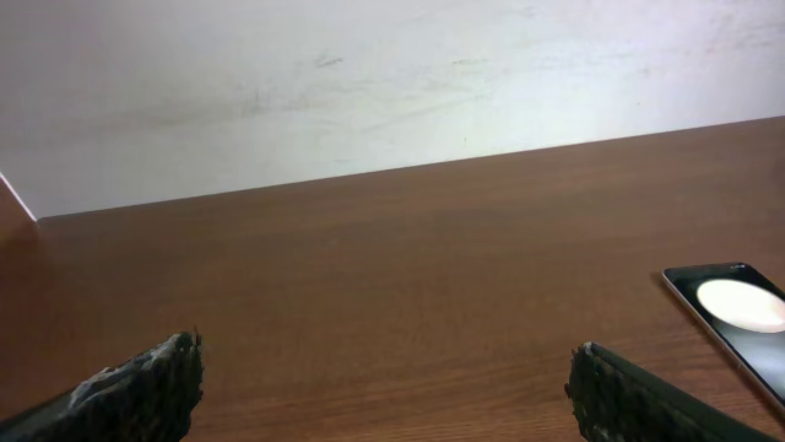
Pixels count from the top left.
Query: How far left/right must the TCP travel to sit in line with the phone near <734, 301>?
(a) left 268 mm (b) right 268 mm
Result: b
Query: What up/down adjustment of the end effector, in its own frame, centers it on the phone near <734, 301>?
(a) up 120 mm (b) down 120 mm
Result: b
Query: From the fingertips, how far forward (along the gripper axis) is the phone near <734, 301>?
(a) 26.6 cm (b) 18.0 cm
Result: b
